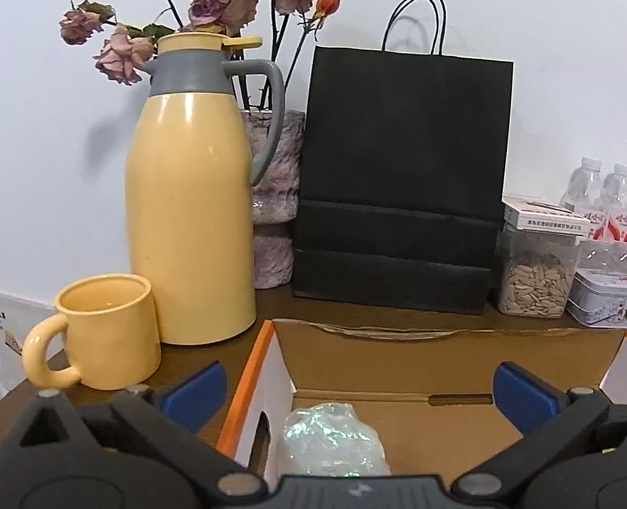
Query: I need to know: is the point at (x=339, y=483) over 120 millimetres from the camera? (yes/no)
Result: No
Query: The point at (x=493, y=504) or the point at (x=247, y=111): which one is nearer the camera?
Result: The point at (x=493, y=504)
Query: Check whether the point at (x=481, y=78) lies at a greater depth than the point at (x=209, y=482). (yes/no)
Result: Yes
